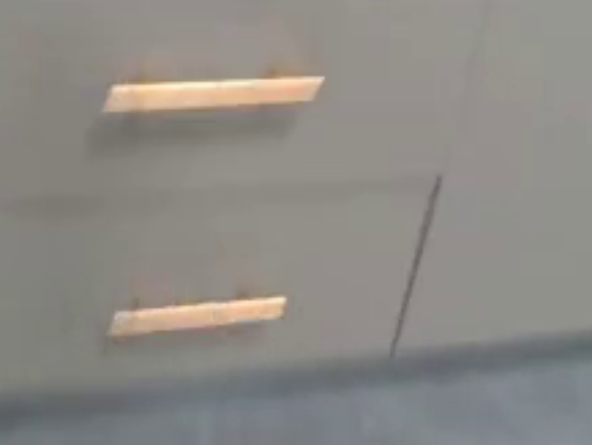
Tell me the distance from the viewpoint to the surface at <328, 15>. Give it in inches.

26.5

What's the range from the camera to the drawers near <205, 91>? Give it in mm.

672

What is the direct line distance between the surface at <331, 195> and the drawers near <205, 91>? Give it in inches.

6.9

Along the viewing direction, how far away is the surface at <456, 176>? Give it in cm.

82.3

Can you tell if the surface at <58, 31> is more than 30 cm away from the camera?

yes

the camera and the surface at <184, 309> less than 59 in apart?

yes

